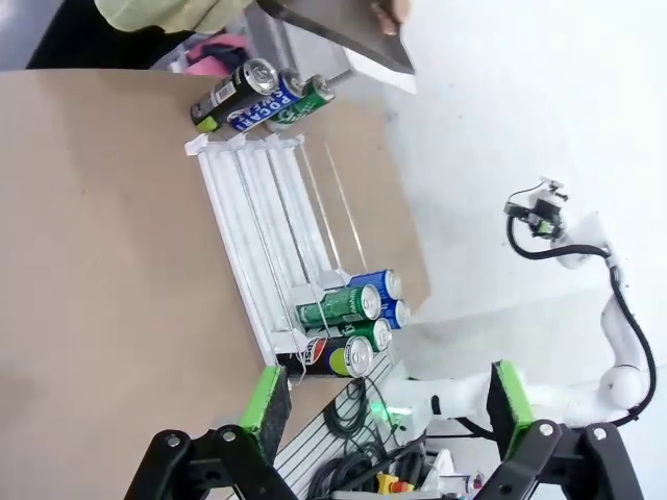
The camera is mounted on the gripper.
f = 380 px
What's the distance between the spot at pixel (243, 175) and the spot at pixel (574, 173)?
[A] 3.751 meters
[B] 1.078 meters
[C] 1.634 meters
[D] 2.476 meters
C
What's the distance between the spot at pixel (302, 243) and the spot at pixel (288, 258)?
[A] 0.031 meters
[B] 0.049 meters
B
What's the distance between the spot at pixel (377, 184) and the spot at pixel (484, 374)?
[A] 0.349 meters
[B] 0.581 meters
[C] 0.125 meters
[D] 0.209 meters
B
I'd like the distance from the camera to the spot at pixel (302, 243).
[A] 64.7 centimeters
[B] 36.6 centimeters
A
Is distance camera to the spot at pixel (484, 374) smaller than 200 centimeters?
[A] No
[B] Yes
B
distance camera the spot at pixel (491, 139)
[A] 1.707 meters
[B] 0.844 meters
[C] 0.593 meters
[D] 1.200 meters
A
